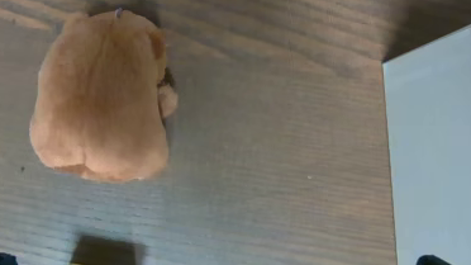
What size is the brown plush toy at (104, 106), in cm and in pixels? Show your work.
Real size: about 10.8 cm
Opposite edges: (93, 179), (121, 5)
Size in pixels = sqrt((121 - 93)^2 + (179 - 5)^2) = 176 px
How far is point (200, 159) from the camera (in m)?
0.314
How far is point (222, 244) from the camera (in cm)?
31.2
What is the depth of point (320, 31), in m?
0.333
